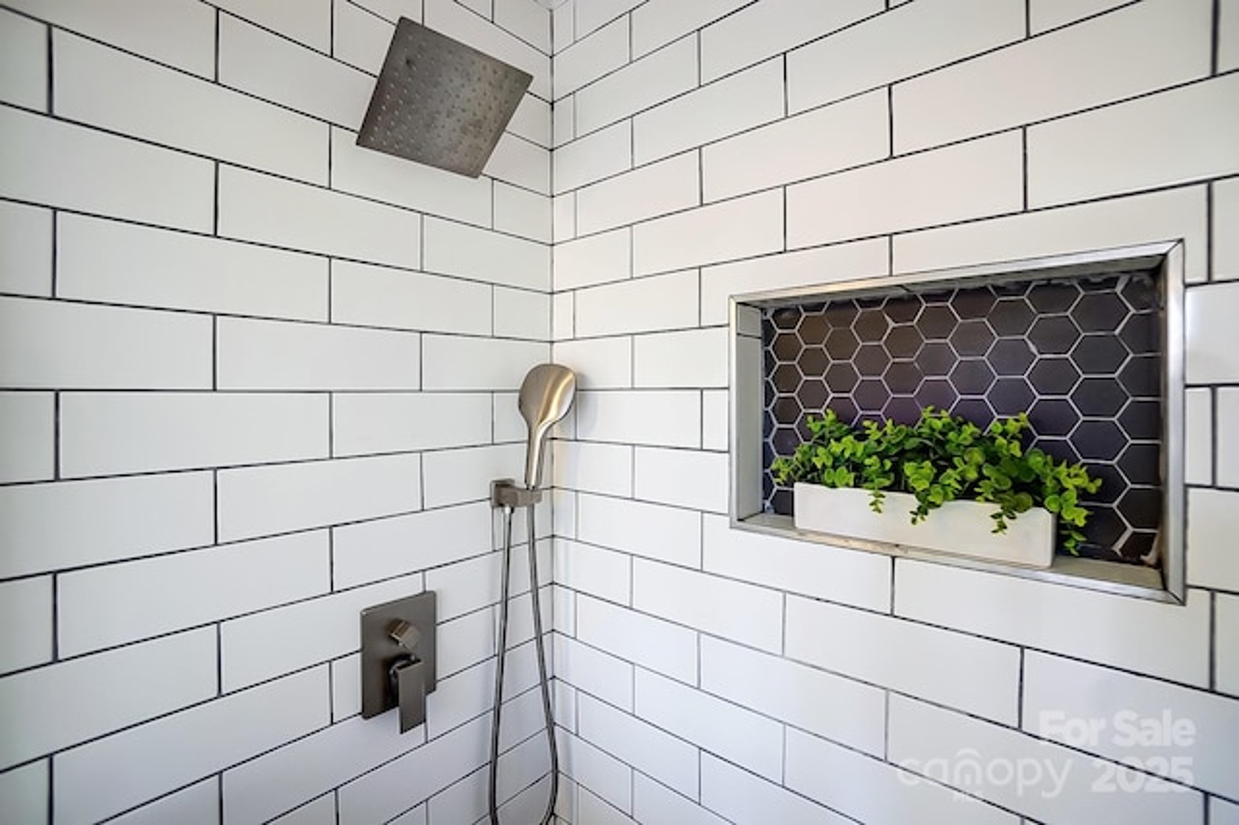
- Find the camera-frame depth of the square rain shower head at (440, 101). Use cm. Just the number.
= 103.0
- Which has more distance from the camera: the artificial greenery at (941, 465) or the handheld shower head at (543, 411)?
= handheld shower head
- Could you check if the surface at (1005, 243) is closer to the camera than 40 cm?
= No.
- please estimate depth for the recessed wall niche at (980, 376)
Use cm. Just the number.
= 91.7
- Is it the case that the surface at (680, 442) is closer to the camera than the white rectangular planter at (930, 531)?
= No.
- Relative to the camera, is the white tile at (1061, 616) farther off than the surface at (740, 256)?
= No.
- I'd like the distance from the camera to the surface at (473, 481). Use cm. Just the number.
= 121.6
